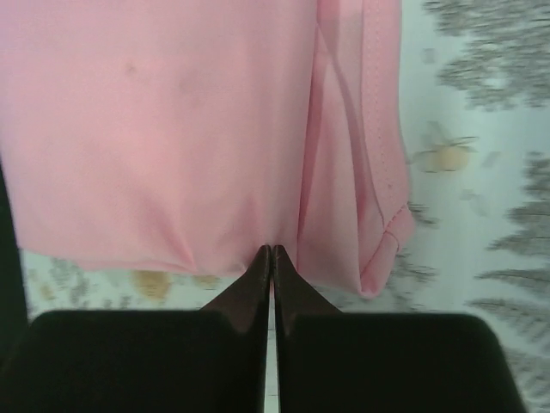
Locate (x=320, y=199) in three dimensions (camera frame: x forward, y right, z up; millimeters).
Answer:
(155, 21, 5)

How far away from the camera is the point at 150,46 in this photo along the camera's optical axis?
0.171m

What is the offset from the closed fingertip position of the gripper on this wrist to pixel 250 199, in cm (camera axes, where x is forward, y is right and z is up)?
(1.5, -1.1, 2.4)

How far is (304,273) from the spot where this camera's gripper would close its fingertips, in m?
0.026

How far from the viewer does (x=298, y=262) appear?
0.166 metres

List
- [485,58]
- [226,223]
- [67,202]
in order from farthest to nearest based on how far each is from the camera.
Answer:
[67,202], [226,223], [485,58]

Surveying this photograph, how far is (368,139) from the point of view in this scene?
0.145 meters

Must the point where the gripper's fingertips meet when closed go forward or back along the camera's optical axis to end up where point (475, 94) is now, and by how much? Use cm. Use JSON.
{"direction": "back", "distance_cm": 2.1}

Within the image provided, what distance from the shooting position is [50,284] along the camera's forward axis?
9.35 inches

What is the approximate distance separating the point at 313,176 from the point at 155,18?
0.367 feet

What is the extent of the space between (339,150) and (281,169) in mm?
27

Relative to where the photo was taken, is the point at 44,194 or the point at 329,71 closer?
the point at 329,71

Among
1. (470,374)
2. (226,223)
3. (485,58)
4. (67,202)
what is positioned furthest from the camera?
(67,202)

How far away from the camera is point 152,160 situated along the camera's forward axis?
0.183m

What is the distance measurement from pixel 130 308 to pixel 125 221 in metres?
0.060

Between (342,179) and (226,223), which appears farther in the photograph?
(226,223)

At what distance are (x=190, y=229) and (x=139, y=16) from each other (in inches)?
4.39

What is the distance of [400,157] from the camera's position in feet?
0.465

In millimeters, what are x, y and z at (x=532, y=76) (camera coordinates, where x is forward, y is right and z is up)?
(121, 93, 49)

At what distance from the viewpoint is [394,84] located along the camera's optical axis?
0.452ft

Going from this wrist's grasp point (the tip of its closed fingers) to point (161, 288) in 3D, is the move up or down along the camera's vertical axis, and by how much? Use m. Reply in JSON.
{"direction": "down", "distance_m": 0.028}

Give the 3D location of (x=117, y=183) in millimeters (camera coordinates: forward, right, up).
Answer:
(192, -90, 15)

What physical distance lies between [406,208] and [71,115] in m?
0.191

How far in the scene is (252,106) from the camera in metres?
0.156

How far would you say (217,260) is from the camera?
0.177 meters

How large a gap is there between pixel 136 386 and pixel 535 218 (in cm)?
15.0

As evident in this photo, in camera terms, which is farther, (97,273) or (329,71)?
(97,273)
